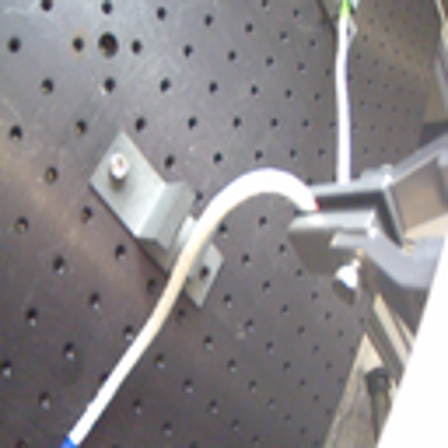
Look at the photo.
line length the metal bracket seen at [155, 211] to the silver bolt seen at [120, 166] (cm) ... 2.6
